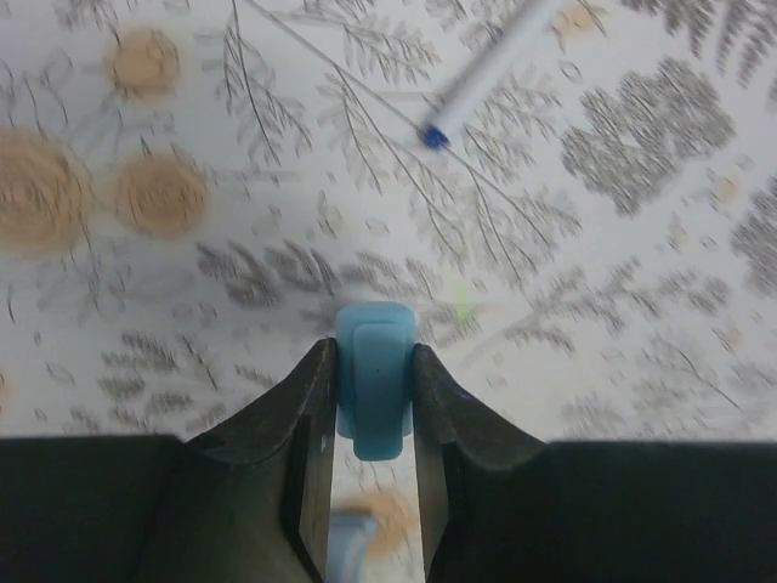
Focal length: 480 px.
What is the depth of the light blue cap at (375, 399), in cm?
14.5
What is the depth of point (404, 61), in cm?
15.8
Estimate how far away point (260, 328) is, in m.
0.17
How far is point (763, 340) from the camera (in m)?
0.23
